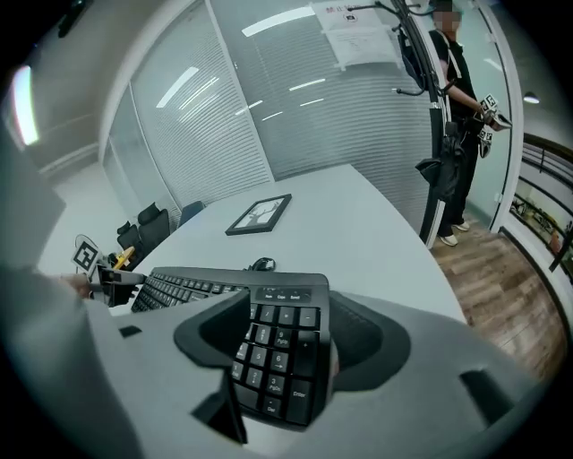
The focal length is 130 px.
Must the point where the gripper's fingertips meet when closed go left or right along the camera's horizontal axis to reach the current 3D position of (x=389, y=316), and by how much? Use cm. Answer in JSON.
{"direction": "right", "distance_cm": 5.4}

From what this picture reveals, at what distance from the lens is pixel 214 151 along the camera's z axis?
0.766 meters

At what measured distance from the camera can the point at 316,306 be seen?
107 mm

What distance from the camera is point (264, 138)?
2.212ft

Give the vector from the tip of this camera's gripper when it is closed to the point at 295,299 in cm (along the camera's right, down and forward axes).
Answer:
(1.4, 1.6, 0.7)

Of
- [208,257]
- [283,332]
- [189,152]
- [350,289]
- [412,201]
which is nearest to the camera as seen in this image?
[283,332]

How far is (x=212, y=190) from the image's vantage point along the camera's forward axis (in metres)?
0.944

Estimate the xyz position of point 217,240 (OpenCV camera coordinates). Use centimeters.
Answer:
(-20.4, 4.6, 36.0)

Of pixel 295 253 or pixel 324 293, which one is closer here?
pixel 324 293

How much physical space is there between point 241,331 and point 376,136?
0.841 meters

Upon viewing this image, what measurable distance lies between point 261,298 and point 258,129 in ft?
2.680

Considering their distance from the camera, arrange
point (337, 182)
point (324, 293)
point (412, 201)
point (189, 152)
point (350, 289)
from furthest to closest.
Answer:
point (189, 152) → point (412, 201) → point (337, 182) → point (350, 289) → point (324, 293)

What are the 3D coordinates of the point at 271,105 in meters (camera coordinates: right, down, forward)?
(-0.084, -0.627, 0.563)

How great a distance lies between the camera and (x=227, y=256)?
0.273 meters

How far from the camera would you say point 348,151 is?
614 millimetres

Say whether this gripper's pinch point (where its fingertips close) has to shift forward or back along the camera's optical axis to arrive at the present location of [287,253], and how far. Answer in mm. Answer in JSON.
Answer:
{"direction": "forward", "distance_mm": 118}

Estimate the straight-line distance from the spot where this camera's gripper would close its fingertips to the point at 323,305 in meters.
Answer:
0.044

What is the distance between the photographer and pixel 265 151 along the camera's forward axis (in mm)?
714

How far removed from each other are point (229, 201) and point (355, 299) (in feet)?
2.669

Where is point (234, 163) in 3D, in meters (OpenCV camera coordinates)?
(-0.347, -0.397, 0.791)

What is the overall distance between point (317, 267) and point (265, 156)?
0.714m

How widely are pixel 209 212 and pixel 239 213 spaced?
33.8 centimetres

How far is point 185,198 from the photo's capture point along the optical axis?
1059 millimetres

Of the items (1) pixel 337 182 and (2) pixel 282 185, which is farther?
(2) pixel 282 185

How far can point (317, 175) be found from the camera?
61.2 centimetres

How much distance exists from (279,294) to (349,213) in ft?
0.710

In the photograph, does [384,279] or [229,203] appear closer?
[384,279]
